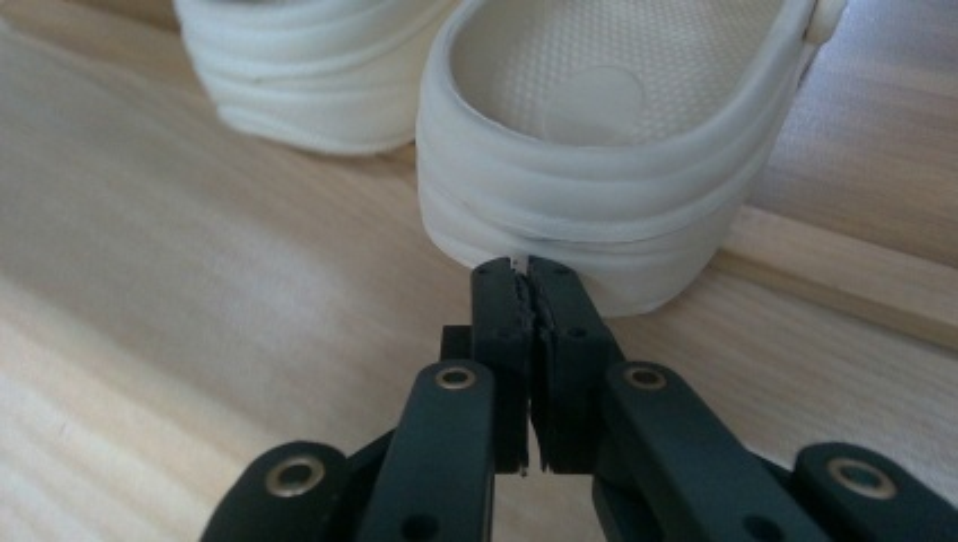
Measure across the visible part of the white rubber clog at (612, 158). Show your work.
Physical span ≈ 7.8 cm
Edge pixels: (419, 158), (767, 158)
Apparent span = 767 − 419 = 348 px
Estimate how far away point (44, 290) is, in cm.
15.9
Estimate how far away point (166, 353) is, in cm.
14.5
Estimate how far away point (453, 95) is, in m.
0.098
